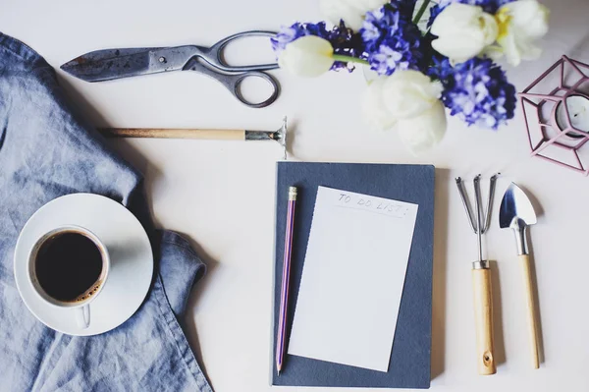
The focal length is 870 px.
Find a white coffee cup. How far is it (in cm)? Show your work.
Pixel: (81, 296)
Edge pixels: (51, 230), (89, 325)
Size in the image = √((89 − 51)² + (325 − 230)²) = 102 px
Real size ≈ 9.4 cm
Depth = focal length × real size / size in the image = 870 × 9.4 / 102 = 80.2 cm
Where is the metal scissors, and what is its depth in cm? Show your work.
Pixel: (175, 62)
Edge pixels: (61, 66), (275, 68)
Size in the image = √((275 − 61)² + (68 − 66)²) = 214 px
Real size ≈ 21.3 cm
Depth = focal length × real size / size in the image = 870 × 21.3 / 214 = 86.6 cm
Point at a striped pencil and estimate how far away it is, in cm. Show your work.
Pixel: (286, 283)
Edge pixels: (278, 373), (294, 187)
Size in the image = √((294 − 278)² + (373 − 187)²) = 187 px
Real size ≈ 18.4 cm
Depth = focal length × real size / size in the image = 870 × 18.4 / 187 = 85.6 cm
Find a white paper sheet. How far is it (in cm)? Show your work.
Pixel: (351, 279)
Edge pixels: (336, 362), (369, 196)
Size in the image = √((369 − 336)² + (362 − 196)²) = 169 px
Real size ≈ 16.8 cm
Depth = focal length × real size / size in the image = 870 × 16.8 / 169 = 86.5 cm
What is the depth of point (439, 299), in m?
0.88
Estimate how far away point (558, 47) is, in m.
0.88
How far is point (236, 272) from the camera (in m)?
0.87
